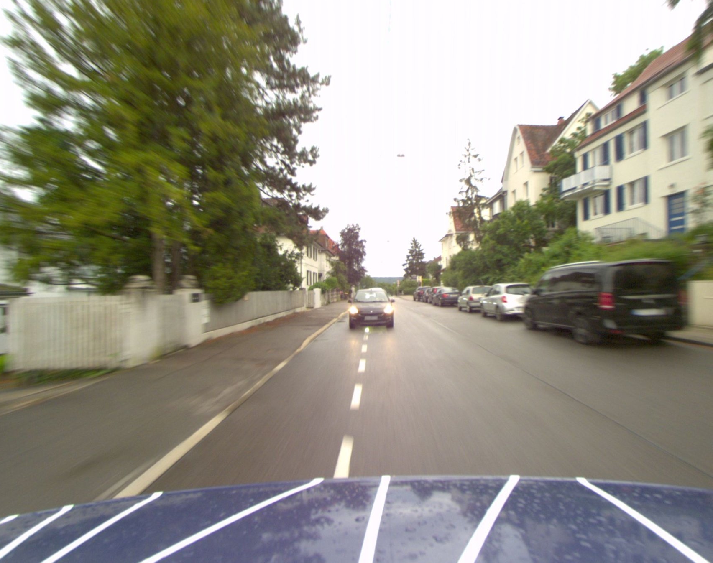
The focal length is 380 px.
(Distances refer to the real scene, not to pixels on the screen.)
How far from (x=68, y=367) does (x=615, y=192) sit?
25532mm

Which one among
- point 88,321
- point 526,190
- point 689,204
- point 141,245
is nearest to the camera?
point 88,321

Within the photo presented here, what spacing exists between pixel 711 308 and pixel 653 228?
1079cm

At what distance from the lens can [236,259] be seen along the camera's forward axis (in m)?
10.8

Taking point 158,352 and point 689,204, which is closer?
point 158,352

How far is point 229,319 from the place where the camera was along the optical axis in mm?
11751

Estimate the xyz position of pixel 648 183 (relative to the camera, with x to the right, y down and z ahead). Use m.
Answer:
(15.33, -5.12, 18.78)

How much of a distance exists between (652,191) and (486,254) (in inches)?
430

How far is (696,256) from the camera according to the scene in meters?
12.1

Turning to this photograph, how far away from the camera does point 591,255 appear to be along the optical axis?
16012 mm

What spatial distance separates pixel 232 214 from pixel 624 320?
9260mm

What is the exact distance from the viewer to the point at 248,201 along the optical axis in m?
9.91

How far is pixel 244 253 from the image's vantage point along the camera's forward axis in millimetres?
10837

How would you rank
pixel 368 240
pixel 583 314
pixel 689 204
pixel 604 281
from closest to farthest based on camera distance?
pixel 604 281 < pixel 583 314 < pixel 689 204 < pixel 368 240

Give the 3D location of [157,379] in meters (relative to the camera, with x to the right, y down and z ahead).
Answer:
(-3.36, 1.68, 6.78)

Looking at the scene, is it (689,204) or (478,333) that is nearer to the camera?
(478,333)

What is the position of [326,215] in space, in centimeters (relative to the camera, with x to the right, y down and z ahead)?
(-138, -319, 1853)

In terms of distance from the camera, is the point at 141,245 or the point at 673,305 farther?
the point at 141,245

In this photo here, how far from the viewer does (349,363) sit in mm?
8089

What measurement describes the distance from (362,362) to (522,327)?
6821 millimetres

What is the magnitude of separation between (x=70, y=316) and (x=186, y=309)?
2279 millimetres

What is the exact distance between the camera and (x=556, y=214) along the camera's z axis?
104ft

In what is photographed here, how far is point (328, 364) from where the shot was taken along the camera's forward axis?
8175 mm
